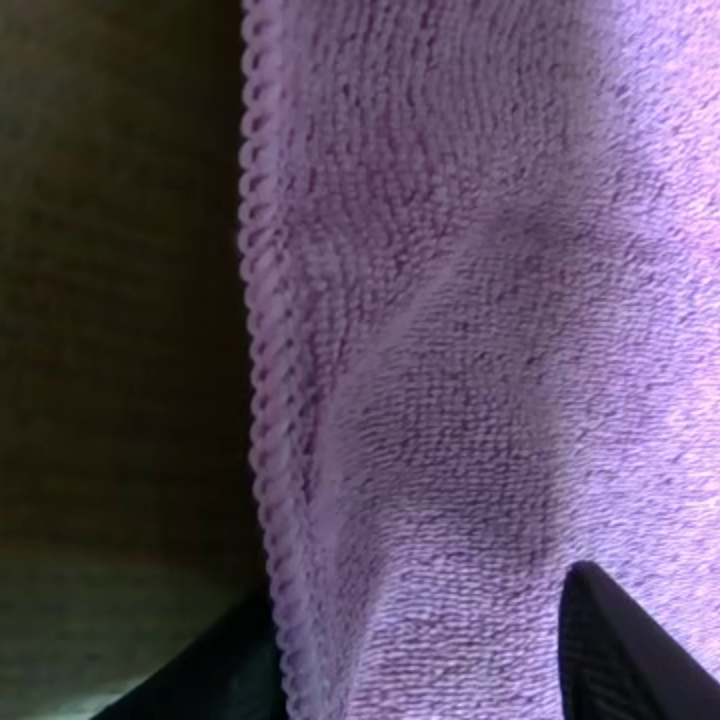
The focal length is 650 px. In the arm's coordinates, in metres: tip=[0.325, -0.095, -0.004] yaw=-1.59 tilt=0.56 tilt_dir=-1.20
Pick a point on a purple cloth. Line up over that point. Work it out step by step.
Purple cloth: pixel (659, 239)
Going straight down, the gripper lands at: (411, 570)
Error right in the image ≈ 0.046 m
Error up in the image ≈ 0.049 m
Image right, in the arm's axes = (cos(yaw), sin(yaw)) = (cos(-1.59), sin(-1.59)) = (-0.019, -1.000)
Image up, in the arm's axes = (-sin(yaw), cos(yaw)) = (1.000, -0.019)
Move = error right · image right + error up · image up = 0.046 · (-0.019, -1.000) + 0.049 · (1.000, -0.019) = (0.048, -0.047) m
Target = tip + move = (0.325, -0.095) + (0.048, -0.047) = (0.373, -0.142) m
Length of the move = √(0.048² + (-0.047)²) = 0.067 m
Lined up before moving (within 0.02 m)? 0.067 ≥ 0.02, so no
